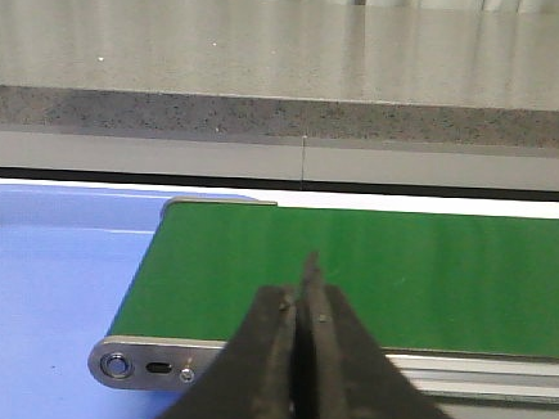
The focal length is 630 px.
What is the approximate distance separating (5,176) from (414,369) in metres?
0.475

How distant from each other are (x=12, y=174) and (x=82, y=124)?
0.308 ft

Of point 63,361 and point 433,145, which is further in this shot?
point 433,145

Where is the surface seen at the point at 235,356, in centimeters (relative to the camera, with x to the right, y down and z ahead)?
(-0.6, 2.1, 9.0)

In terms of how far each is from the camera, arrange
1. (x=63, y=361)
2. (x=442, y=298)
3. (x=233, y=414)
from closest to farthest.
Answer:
(x=233, y=414) → (x=442, y=298) → (x=63, y=361)

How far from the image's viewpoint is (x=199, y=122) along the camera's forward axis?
59.1 cm

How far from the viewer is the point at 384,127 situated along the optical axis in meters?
0.586

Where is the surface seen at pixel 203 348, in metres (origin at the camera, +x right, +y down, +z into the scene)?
(-0.035, 0.065, 0.300)

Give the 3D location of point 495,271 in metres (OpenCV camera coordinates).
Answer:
(0.127, 0.036, 0.369)

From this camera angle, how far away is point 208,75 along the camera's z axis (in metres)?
0.632

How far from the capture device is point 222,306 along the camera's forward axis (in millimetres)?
332

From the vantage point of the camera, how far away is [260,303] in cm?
11.1

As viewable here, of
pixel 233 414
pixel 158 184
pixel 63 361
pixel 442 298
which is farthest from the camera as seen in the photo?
pixel 158 184

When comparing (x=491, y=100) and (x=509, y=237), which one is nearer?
(x=509, y=237)

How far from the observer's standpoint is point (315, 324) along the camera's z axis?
0.330 feet

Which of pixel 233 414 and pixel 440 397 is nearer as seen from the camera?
pixel 233 414

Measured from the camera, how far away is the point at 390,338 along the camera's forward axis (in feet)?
1.019

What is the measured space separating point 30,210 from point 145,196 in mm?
94

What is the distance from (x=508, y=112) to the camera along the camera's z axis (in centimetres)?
57.8

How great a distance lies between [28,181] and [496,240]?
1.447 feet

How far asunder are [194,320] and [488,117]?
14.90 inches

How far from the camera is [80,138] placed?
1.997 feet

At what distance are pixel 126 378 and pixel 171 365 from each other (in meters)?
0.022
